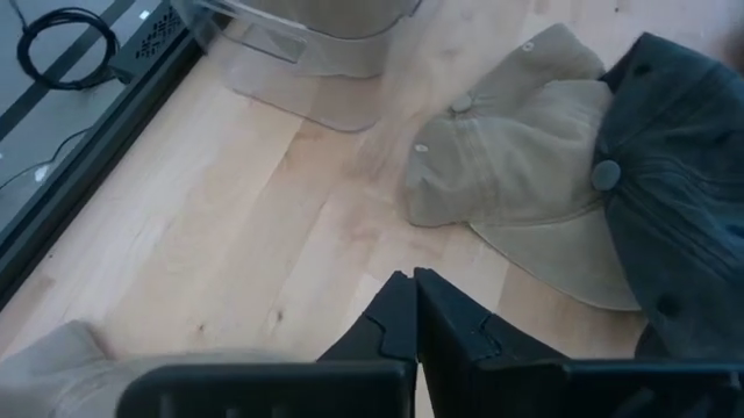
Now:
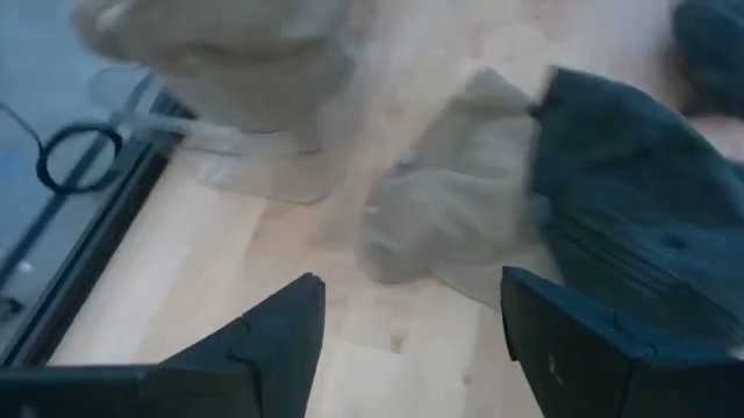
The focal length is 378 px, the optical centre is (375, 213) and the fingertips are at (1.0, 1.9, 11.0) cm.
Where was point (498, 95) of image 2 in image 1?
[568, 55]
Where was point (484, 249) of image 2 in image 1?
[532, 207]
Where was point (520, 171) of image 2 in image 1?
[586, 134]
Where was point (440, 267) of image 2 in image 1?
[480, 219]
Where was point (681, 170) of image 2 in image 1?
out of view
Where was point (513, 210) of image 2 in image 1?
[573, 173]
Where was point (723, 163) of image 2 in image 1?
out of view
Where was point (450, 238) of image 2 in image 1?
[504, 190]
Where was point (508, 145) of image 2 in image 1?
[577, 106]
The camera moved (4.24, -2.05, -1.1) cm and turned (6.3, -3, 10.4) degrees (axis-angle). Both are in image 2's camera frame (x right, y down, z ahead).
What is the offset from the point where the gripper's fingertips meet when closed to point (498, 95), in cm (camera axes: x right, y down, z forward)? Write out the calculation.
Same point in image 1: (568, 55)
Lens distortion: small
Without the rotation = (568, 55) rotated by (-6.3, 3, -10.4) degrees = (557, 65)
Shift in x = 557 - 498 = 59 px
Pixels from centre = 557 - 375 = 182 px
Depth = (focal length · move right - pixels from centre · move ahead) / shift = (378 · 4.24 - 182 · (-1.1)) / 59 = (1602.72 - (-200.2)) / 59 = 1802.92 / 59 = 30.6 cm
Right of the camera = (x - centre x) · depth / focal length = (498 - 375) · 30.6 / 378 = 10.0 cm
Down from the camera = (y - centre y) · depth / focal length = (95 - 213) · 30.6 / 378 = -9.6 cm
From the fingertips = (right, down, depth) - fingertips = (10.0, -9.6, 30.6) - (1.0, 1.9, 11.0) = (9.0, -11.5, 19.6) cm
Would closing now pinch that exact spot? no
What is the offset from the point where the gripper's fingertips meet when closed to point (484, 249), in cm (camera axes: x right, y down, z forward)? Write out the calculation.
Same point in image 1: (532, 207)
Lens distortion: small
Without the rotation = (532, 207) rotated by (-6.3, 3, -10.4) degrees = (556, 218)
Shift in x = 556 - 484 = 72 px
Pixels from centre = 556 - 375 = 181 px
Depth = (focal length · move right - pixels from centre · move ahead) / shift = (378 · 4.24 - 181 · (-1.1)) / 72 = (1602.72 - (-199.1)) / 72 = 1801.82 / 72 = 25.0 cm
Right of the camera = (x - centre x) · depth / focal length = (484 - 375) · 25.0 / 378 = 7.2 cm
Down from the camera = (y - centre y) · depth / focal length = (249 - 213) · 25.0 / 378 = 2.4 cm
From the fingertips = (right, down, depth) - fingertips = (7.2, 2.4, 25.0) - (1.0, 1.9, 11.0) = (6.2, 0.5, 14.0) cm
Would closing now pinch that exact spot? no
